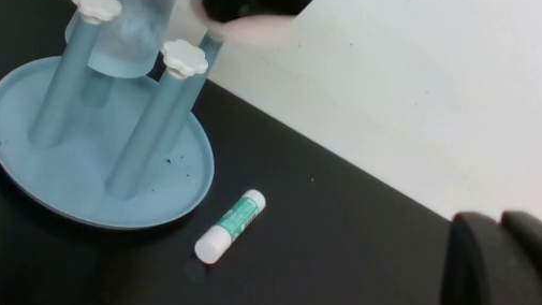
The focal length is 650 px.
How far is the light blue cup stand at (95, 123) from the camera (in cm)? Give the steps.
Actual size ≈ 17.6 cm
Endpoints: (2, 79), (212, 180)
Size in the image = √((212 − 2)² + (180 − 79)²) = 233 px
Distance from the camera = focal length × actual size ÷ size in the image = 650 × 17.6 ÷ 233 = 49.1 cm
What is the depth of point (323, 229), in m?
0.545
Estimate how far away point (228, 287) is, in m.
0.455
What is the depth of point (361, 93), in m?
0.593
